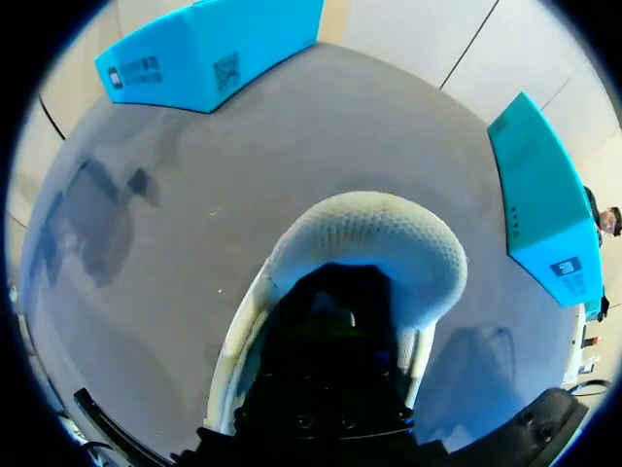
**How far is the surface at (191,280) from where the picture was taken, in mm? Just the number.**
129

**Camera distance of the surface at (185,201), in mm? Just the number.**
145

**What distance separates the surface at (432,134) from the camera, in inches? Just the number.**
8.9

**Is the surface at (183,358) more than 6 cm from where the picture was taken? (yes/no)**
Yes.

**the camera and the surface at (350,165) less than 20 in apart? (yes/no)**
Yes.

